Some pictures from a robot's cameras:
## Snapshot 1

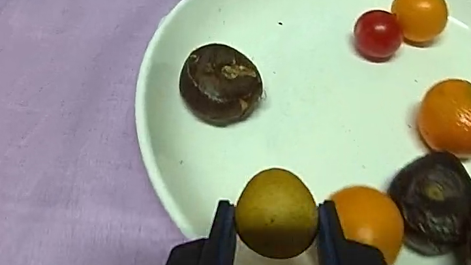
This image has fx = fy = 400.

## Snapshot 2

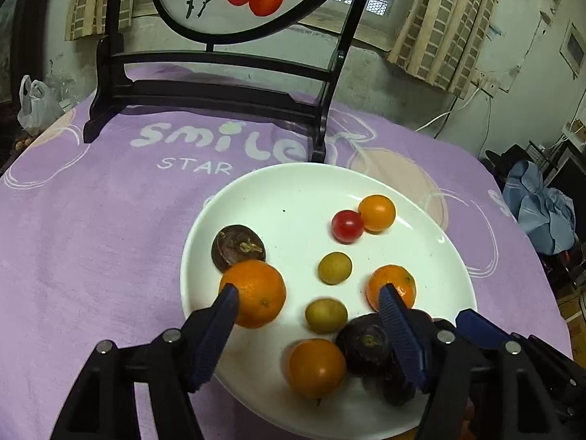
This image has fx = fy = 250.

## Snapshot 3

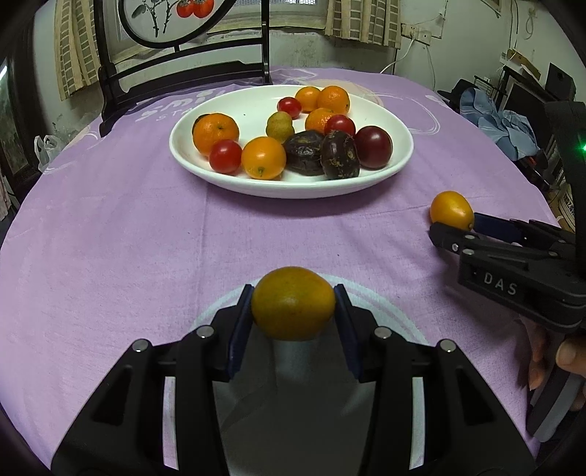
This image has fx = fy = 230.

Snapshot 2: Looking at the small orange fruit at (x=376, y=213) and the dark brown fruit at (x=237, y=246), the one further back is the small orange fruit.
